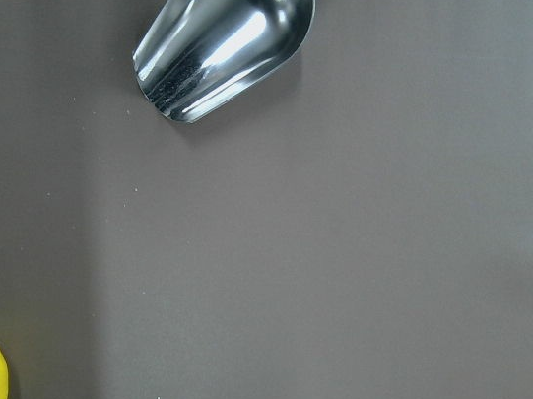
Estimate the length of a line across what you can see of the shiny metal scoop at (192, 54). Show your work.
Physical size ≈ 12.1 cm
Endpoints: (133, 54), (292, 54)
Apparent size = 292 - 133 = 159 px
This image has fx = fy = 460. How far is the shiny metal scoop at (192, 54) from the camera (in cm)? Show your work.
Distance from the camera = focal length · physical size / apparent size = 460 · 12.1 / 159 = 35.0 cm
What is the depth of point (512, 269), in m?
0.405
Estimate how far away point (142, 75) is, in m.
0.356
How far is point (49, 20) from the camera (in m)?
0.360
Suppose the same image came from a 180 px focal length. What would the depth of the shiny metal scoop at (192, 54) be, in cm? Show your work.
Distance from the camera = focal length · physical size / apparent size = 180 · 12.1 / 159 = 13.7 cm
